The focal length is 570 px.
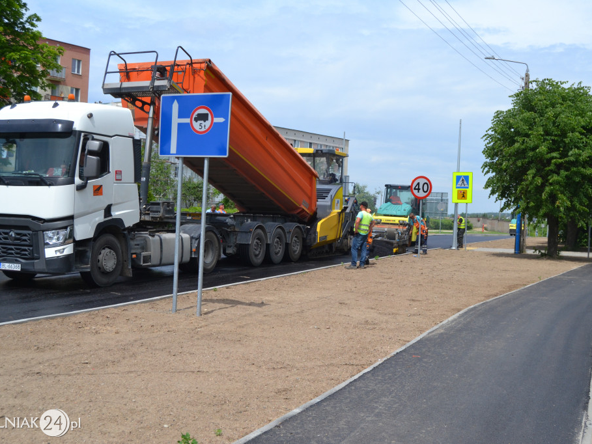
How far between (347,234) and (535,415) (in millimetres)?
14670

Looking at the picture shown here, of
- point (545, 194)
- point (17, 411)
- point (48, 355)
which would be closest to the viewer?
point (17, 411)

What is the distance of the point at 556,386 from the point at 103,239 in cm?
784

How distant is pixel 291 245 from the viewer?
54.7 feet

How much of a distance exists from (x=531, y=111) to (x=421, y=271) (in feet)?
34.0

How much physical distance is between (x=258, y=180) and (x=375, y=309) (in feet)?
19.6

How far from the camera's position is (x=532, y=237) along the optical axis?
164ft

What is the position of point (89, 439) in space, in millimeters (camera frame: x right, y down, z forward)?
(-1415, 1493, 3949)

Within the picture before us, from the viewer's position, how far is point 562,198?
20362 mm

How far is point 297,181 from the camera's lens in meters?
15.8

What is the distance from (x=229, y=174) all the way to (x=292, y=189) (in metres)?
2.09

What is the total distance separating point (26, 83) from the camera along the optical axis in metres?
21.3

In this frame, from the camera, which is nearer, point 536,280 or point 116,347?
point 116,347

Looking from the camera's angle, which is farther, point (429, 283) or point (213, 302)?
point (429, 283)

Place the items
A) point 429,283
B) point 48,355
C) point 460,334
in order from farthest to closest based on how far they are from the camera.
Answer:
point 429,283 > point 460,334 > point 48,355

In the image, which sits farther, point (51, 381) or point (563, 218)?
point (563, 218)

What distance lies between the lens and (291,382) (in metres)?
5.43

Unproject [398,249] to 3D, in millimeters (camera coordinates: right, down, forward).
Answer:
(4125, 1109, 22932)

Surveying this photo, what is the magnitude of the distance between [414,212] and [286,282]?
51.1ft

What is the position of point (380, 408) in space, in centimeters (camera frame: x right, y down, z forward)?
(71, 157, 481)

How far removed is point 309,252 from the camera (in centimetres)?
1837

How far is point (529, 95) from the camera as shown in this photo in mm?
22289

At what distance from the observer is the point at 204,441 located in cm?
403
